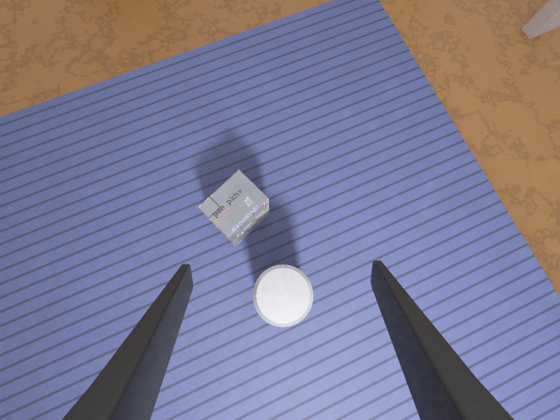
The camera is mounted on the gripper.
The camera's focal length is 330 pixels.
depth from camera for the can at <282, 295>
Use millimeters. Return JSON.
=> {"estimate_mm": 356}
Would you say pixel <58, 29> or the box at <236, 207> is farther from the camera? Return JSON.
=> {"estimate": "pixel <58, 29>"}
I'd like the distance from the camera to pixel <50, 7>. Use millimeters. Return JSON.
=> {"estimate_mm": 1667}
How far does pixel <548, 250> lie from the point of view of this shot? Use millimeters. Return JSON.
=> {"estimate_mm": 1457}
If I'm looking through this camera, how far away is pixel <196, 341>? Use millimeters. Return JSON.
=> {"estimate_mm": 456}
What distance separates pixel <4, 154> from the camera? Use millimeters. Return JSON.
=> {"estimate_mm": 510}
